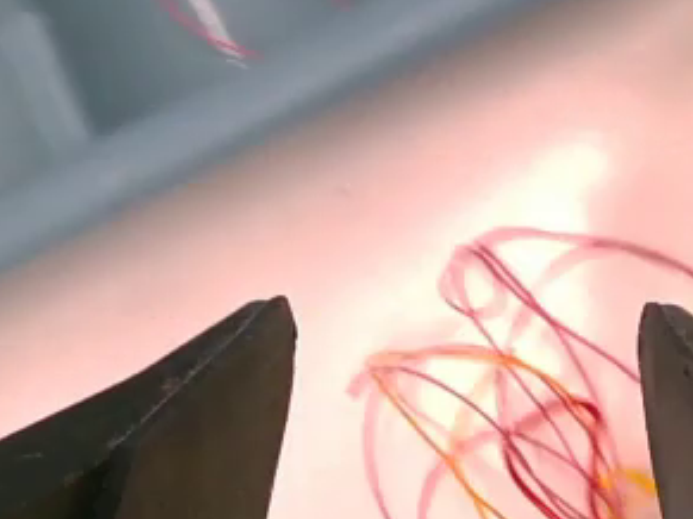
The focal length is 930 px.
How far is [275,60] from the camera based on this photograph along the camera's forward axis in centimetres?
23.7

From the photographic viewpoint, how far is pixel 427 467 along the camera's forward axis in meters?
0.333

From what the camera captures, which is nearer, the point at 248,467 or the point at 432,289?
the point at 248,467

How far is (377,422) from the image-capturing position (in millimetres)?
338

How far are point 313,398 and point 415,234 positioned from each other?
0.238ft

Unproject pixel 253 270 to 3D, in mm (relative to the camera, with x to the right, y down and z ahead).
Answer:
(-33, 4, 350)

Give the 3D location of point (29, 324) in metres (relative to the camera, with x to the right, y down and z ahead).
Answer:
(-0.122, 0.025, 0.391)

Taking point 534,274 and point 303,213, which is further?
point 303,213

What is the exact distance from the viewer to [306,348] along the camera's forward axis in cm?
34.5

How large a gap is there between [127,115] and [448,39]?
13.1cm

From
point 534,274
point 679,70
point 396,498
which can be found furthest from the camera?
point 396,498

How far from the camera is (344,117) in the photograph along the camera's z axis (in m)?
0.329

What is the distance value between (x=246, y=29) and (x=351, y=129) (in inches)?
1.93

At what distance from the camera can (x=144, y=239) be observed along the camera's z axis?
0.366 meters

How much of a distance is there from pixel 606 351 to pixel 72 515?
0.238m

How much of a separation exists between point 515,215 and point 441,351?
0.054 metres

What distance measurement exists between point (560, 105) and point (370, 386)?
120mm

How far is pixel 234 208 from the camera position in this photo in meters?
0.350

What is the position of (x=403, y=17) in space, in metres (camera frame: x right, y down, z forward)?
(0.014, -0.058, 0.222)

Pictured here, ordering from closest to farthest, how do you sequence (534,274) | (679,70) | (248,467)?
(248,467) → (679,70) → (534,274)

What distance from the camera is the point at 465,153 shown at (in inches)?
12.35

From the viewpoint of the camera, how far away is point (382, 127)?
0.324 m

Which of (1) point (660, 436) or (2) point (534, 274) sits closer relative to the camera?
(1) point (660, 436)
